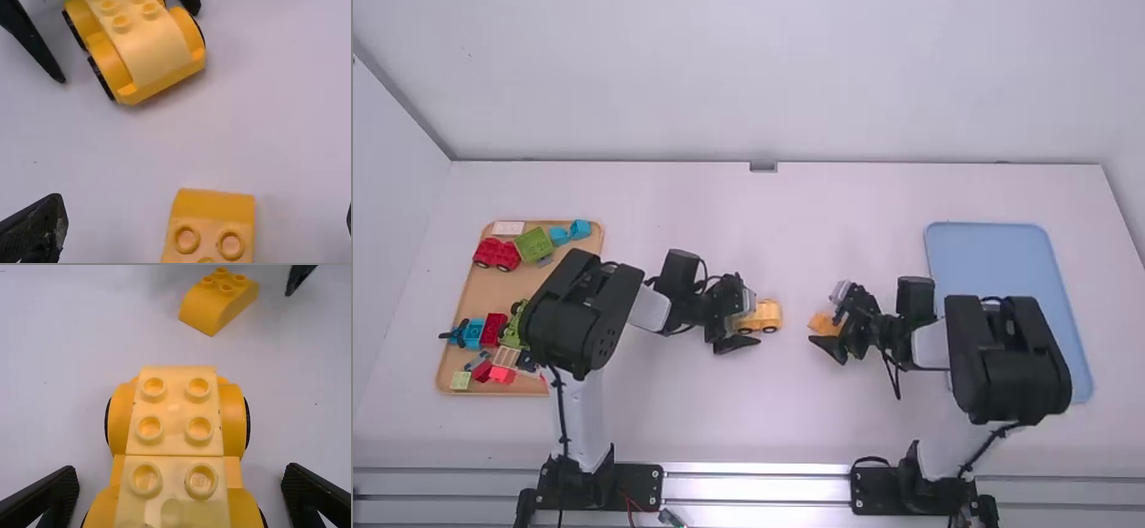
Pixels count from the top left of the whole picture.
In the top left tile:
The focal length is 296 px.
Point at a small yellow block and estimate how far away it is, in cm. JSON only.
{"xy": [209, 219], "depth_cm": 10.9}
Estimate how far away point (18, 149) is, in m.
0.156
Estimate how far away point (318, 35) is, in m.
0.191
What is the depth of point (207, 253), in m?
0.102
